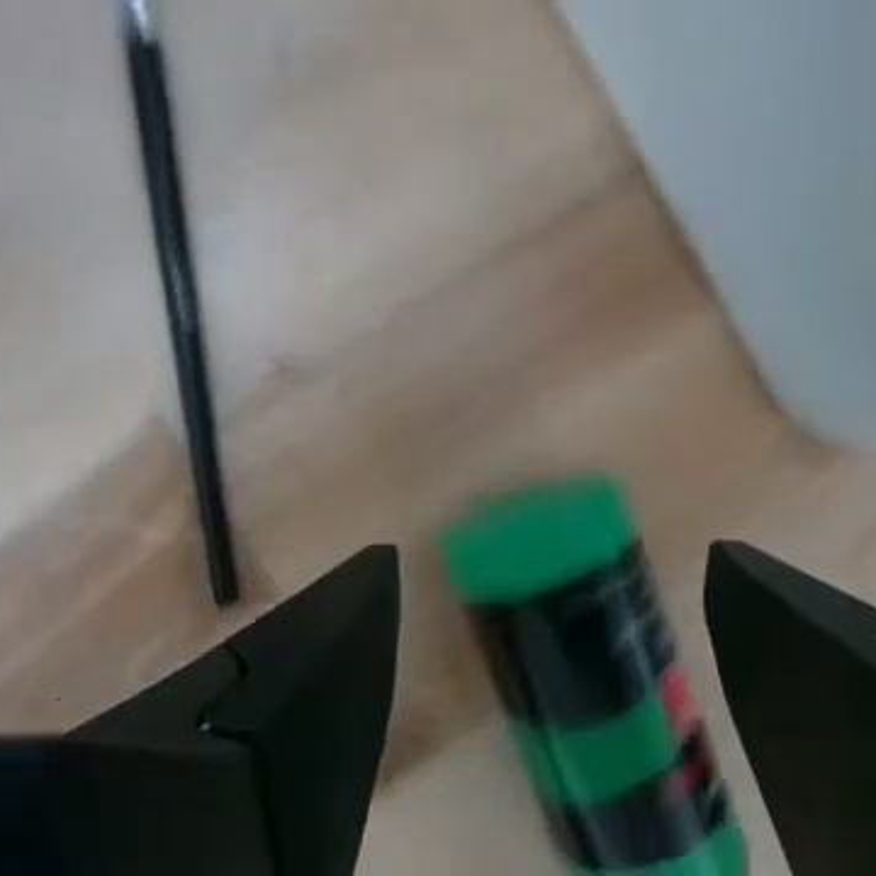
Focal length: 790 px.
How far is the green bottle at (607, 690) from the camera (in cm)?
13.1
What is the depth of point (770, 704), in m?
0.088
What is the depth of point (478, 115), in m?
0.154
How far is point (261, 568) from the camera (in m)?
0.147
